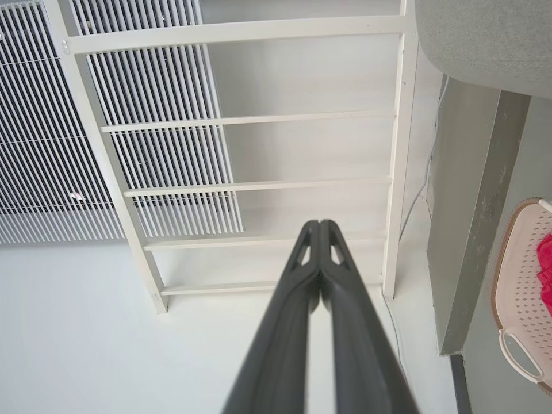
Is the surface at <499, 69> more than 53 cm from where the picture was taken?
Answer:
No.
quick q: the surface at <263, 247> under 90 cm from the cam?
Answer:
No.
Quick one: depth of the surface at <112, 322>?
Answer:
113.0 cm.
Give an estimate of the distance between the surface at <112, 322> and the surface at <35, 229>.
Answer:
51.8 cm.
am i right that the surface at <175, 20> is further from camera than the surface at <413, 183>
Answer:
No.
The surface at <277, 103> closer than the surface at <35, 229>?
Answer:
Yes.
